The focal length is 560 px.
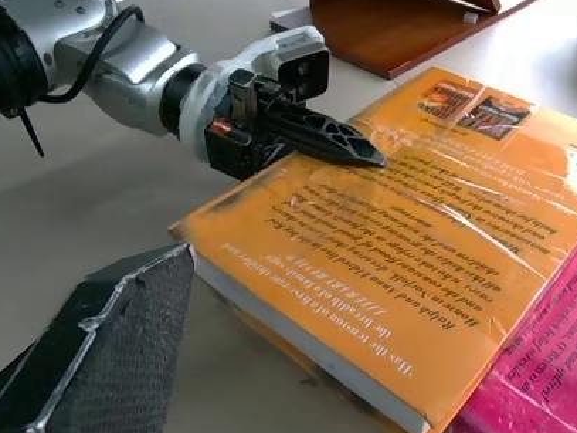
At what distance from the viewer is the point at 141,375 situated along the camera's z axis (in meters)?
0.080

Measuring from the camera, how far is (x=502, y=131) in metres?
0.324

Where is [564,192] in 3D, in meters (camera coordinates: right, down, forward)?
(0.143, -0.012, 0.278)

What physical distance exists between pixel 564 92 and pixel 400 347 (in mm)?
343

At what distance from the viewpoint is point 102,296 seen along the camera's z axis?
75 mm

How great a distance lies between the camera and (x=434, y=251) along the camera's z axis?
0.257 metres

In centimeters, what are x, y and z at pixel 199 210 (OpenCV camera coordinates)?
(-4.6, -0.3, 29.6)

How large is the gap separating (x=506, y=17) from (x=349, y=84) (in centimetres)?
21.6

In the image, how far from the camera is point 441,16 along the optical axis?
56.4cm

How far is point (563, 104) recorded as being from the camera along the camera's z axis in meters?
0.442

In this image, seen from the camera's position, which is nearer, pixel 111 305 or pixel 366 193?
pixel 111 305

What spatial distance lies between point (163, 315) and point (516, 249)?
0.205 meters

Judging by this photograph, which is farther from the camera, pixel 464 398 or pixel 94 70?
pixel 94 70

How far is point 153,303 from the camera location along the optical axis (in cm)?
8.6

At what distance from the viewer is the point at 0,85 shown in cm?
32.4

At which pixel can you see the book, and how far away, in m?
(434, 242), 0.260 m

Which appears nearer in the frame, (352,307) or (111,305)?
(111,305)

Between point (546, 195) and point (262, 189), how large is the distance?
0.149m
